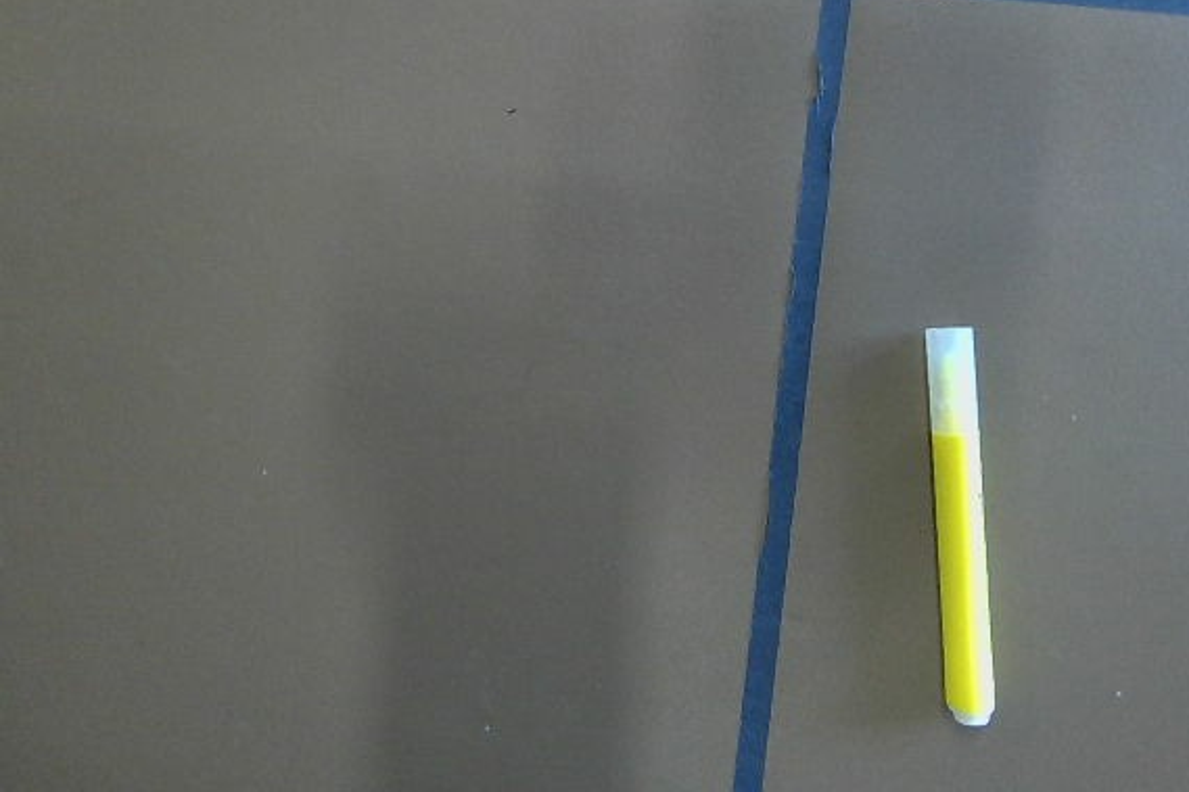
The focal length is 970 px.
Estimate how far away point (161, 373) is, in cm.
35.1
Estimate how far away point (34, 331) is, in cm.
35.5
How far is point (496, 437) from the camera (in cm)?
34.4
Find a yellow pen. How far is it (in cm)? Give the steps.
Position in the image: (949, 347)
Opposite edges: (948, 330), (971, 726)
Size in the image = sqrt((971 - 948)^2 + (726 - 330)^2) = 397 px
Physical size ≈ 13.4 cm
Depth = focal length * physical size / size in the image = 970 * 13.4 / 397 = 32.7 cm
